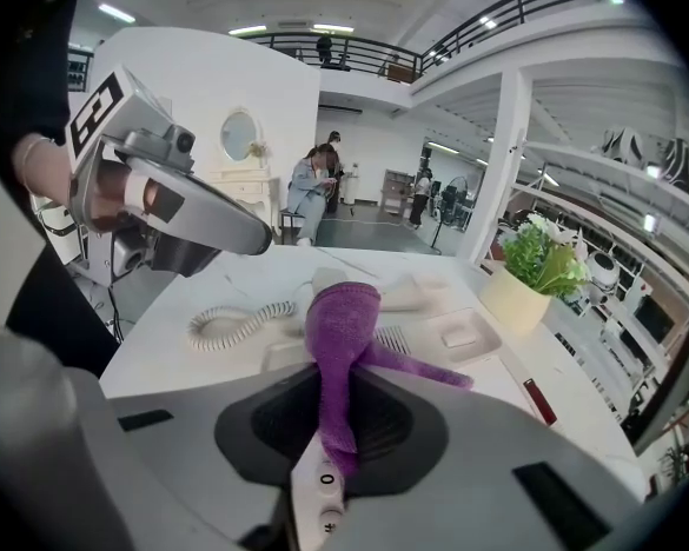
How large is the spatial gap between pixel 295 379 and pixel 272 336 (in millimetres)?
120

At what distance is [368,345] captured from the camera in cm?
9.9

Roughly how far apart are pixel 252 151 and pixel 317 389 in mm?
2270

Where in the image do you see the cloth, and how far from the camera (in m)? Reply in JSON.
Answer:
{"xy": [342, 324], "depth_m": 0.099}

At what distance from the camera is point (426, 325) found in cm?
14.9

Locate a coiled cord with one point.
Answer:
(242, 322)

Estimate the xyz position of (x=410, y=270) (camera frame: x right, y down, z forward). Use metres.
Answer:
(0.138, -0.011, 0.360)

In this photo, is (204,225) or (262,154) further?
(262,154)

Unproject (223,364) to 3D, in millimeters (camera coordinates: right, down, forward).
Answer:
(-119, 88, 143)

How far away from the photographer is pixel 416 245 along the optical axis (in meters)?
2.836

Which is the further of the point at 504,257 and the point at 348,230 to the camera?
the point at 348,230

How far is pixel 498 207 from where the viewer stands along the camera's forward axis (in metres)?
1.390

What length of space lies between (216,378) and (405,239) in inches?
125.38

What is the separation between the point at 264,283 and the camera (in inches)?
10.41

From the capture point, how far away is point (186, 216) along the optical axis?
0.080 metres

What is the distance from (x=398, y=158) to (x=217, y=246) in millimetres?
5405

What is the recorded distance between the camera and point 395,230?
11.036 ft

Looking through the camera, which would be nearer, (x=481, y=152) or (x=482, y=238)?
(x=482, y=238)

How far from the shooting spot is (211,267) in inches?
10.87
